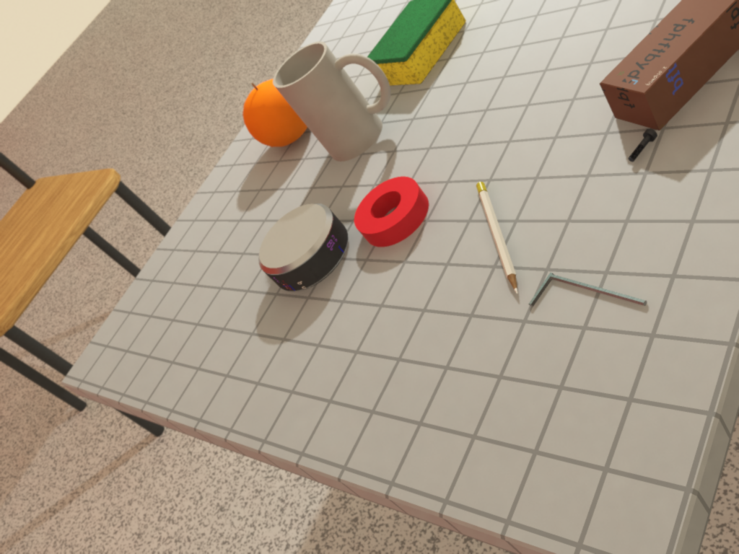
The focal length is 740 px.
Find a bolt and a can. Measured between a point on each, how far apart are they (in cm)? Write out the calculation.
Bolt: at (646, 138), depth ≈ 55.5 cm
Can: at (303, 247), depth ≈ 66.7 cm
Gap across the image ≈ 27.8 cm
Depth gap = 66.7 - 55.5 = 11.2 cm
Distance = sqrt(gap across the image^2 + depth gap^2) = sqrt(27.8^2 + 11.2^2) = 30.0 cm
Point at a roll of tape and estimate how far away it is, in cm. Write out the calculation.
Location: (396, 221)
Opposite edges: (362, 234), (421, 189)
Apparent size = sqrt((421 - 362)^2 + (234 - 189)^2) = 74 px
Physical size ≈ 6.5 cm
Distance from the camera = focal length * physical size / apparent size = 740 * 6.5 / 74 = 65.0 cm
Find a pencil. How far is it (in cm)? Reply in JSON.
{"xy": [497, 235], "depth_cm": 57.9}
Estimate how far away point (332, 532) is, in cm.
127.4
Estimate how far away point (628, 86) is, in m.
0.55
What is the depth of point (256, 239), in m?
0.79
